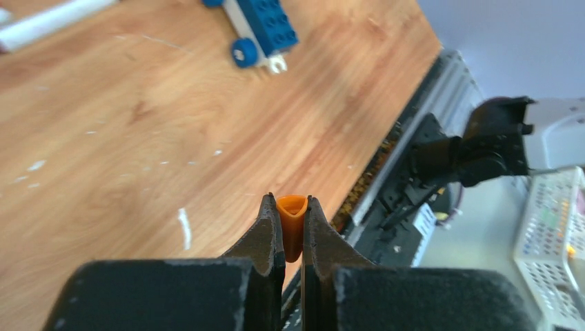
Q1. is the point at (263,119) further away than 20 centimetres from cam
Yes or no?
A1. yes

Q2. is the point at (130,188) further away than 10 centimetres from cam
Yes or no?
A2. yes

Q3. is the point at (296,158) further away than 15 centimetres from cam
Yes or no?
A3. yes

Q4. is the point at (382,125) further away than 20 centimetres from cam
Yes or no?
A4. yes

Q5. is the point at (414,227) further away than 74 centimetres from cam
Yes or no?
A5. no

Q6. is the point at (565,269) further away than 20 centimetres from cam
Yes or no?
A6. yes

Q7. What depth does the camera see the point at (86,175) at? No need to be exact. Say it as you would aloud.
A7. twenty-one centimetres

